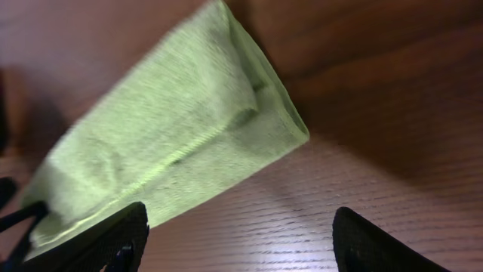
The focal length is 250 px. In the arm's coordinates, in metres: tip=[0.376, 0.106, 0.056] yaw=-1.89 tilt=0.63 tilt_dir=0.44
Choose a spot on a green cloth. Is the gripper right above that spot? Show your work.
Green cloth: pixel (195, 121)
Spot straight below the gripper: (286, 191)
Offset right in the image ≈ -0.060 m
Offset up in the image ≈ 0.045 m
Image right, in the arm's axes = (cos(yaw), sin(yaw)) = (cos(-1.89), sin(-1.89)) = (-0.314, -0.949)
Image up, in the arm's axes = (-sin(yaw), cos(yaw)) = (0.949, -0.314)
Move = offset right × image right + offset up × image up = -0.060 × (-0.314, -0.949) + 0.045 × (0.949, -0.314) = (0.062, 0.043) m
Target = tip + move = (0.376, 0.106) + (0.062, 0.043) = (0.438, 0.149) m
Distance to move = √(0.062² + 0.043²) = 0.075 m
Lined up (within 0.02 m)? 0.075 ≥ 0.02, so no
